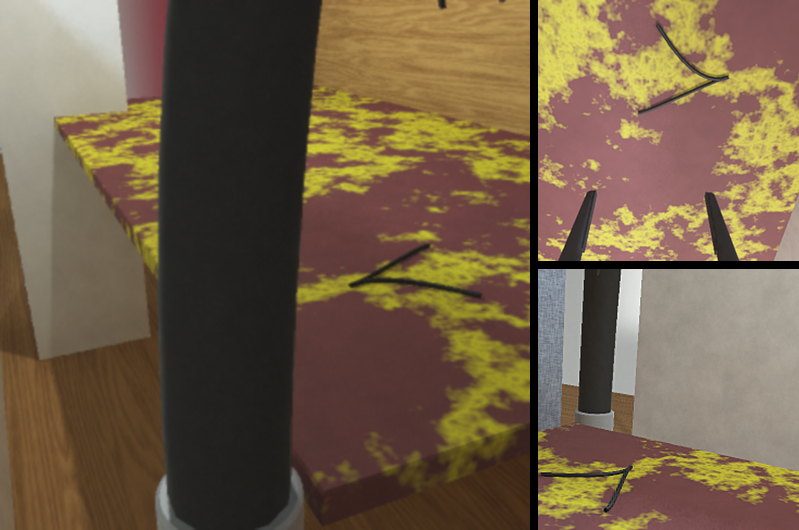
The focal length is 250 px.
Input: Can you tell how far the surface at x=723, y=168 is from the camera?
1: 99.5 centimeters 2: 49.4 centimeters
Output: 2: 49.4 centimeters
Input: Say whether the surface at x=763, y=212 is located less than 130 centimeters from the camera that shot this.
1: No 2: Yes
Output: 2: Yes
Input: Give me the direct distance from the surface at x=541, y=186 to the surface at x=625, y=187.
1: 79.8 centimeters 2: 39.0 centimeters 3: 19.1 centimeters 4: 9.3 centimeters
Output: 3: 19.1 centimeters
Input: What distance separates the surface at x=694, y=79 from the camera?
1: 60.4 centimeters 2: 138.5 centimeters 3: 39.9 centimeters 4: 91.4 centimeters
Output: 3: 39.9 centimeters
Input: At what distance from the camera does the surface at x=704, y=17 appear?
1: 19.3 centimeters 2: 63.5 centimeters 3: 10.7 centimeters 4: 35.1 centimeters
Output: 4: 35.1 centimeters
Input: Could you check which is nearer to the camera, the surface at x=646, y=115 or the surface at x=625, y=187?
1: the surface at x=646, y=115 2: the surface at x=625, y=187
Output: 1: the surface at x=646, y=115
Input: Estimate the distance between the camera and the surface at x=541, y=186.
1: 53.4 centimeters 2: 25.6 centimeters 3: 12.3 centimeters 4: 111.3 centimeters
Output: 1: 53.4 centimeters
